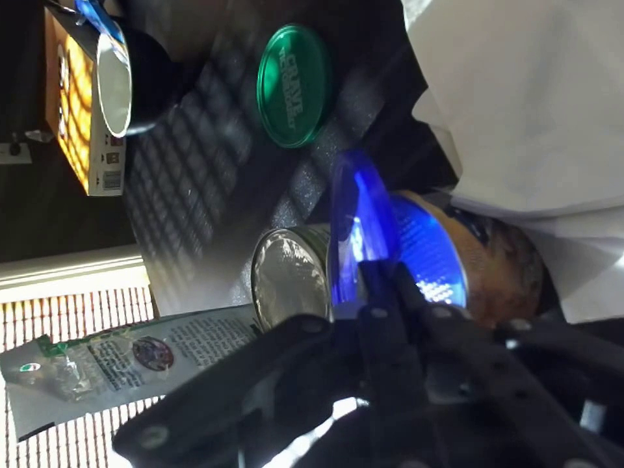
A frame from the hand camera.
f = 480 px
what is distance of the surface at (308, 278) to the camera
27.6 cm.
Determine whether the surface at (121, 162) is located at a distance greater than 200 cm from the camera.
Nope.
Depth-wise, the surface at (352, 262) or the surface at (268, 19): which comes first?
The surface at (352, 262).
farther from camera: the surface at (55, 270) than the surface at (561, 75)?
Yep.
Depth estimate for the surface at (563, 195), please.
18.8 cm.
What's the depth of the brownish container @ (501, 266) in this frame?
20.3 cm.
